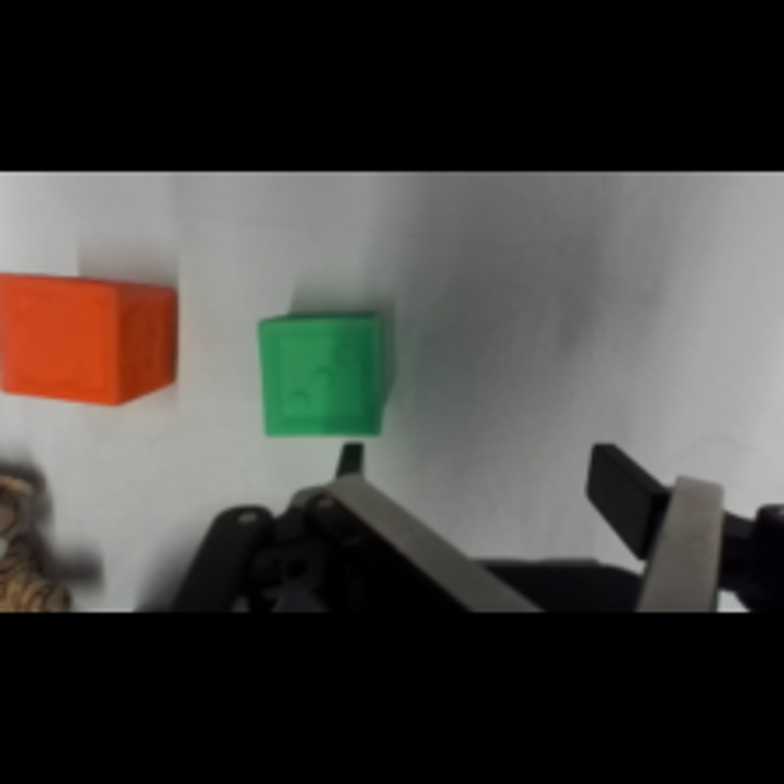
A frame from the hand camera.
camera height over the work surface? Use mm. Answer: about 233 millimetres
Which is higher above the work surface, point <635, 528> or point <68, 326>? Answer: point <635, 528>
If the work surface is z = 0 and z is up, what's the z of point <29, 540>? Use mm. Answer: about 0 millimetres
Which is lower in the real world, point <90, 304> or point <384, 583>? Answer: point <90, 304>
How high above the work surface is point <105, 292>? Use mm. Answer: about 48 millimetres
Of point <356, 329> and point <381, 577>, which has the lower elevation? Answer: point <356, 329>
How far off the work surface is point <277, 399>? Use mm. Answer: about 51 millimetres
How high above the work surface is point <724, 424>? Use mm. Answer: about 0 millimetres
